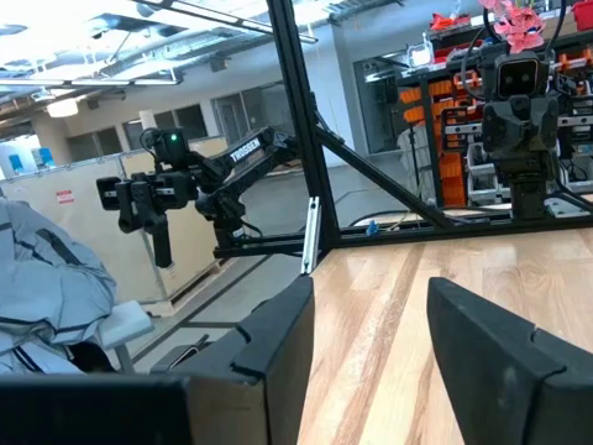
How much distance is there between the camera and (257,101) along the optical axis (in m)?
4.82

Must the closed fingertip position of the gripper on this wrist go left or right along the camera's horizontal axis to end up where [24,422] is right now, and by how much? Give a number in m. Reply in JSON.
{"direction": "left", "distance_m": 0.044}

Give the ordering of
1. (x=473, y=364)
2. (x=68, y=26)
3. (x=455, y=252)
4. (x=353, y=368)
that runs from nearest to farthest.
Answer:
(x=473, y=364), (x=353, y=368), (x=455, y=252), (x=68, y=26)

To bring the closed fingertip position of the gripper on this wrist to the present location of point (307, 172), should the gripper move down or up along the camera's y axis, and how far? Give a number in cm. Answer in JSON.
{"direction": "up", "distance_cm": 11.2}

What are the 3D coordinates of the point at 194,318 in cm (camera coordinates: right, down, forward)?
(-66.7, 63.5, 269.0)

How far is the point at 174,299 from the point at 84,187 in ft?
3.35

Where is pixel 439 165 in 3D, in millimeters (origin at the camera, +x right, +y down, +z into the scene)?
(946, -380, 2549)

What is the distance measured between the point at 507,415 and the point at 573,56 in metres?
2.27

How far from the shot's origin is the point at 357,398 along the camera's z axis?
1.171 ft

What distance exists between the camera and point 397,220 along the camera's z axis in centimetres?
77.8

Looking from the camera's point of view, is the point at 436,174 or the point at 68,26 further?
the point at 68,26

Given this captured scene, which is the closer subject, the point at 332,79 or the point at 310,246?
the point at 310,246

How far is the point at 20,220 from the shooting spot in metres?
0.71

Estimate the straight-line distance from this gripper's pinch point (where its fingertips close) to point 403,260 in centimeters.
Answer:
55.0

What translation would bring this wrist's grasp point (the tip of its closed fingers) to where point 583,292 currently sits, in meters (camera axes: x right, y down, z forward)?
(0.307, 0.061, 0.313)

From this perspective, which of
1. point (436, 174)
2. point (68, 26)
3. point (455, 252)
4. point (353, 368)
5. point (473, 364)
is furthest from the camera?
point (68, 26)

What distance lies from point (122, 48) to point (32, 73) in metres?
0.96

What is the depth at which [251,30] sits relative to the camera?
459.3cm

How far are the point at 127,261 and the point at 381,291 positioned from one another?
253.2 centimetres

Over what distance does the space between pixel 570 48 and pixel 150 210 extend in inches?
79.82

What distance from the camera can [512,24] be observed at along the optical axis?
0.79 meters

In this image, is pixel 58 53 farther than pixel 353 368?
Yes

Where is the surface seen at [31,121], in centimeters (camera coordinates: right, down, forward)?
(-308.4, -117.9, 488.0)

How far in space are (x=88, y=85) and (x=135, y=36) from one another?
2.648 ft

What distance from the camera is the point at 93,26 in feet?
13.91

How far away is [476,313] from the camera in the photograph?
7.6 cm

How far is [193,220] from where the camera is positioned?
318.3cm
